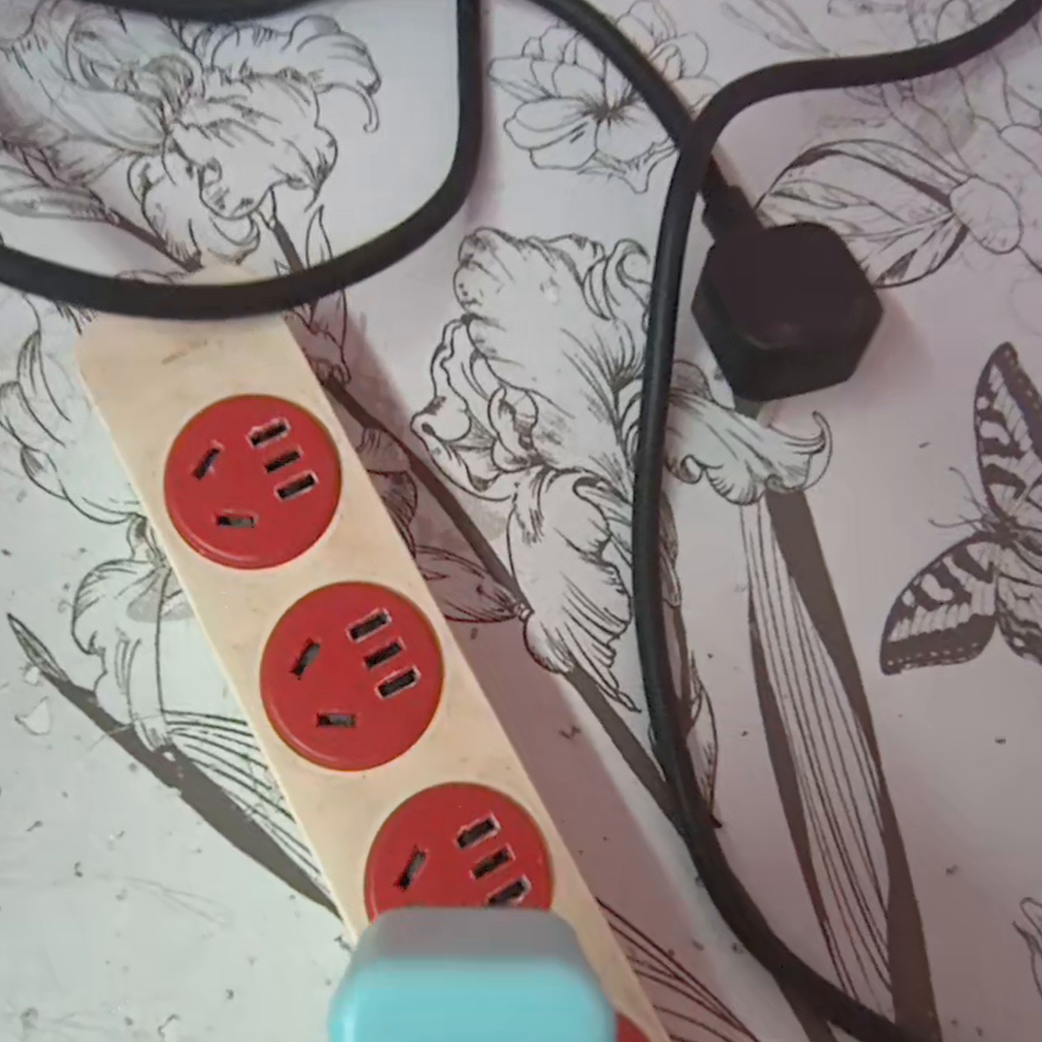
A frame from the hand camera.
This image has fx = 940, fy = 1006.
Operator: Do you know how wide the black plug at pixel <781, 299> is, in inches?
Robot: About 1.5 inches, judging by the image.
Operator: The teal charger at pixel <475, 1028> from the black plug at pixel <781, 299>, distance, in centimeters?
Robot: The distance is about 18.4 centimeters.
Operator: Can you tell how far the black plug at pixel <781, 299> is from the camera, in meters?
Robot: The depth is 0.214 meters.
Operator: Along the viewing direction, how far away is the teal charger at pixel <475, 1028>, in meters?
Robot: The camera is 0.081 meters from the teal charger at pixel <475, 1028>.
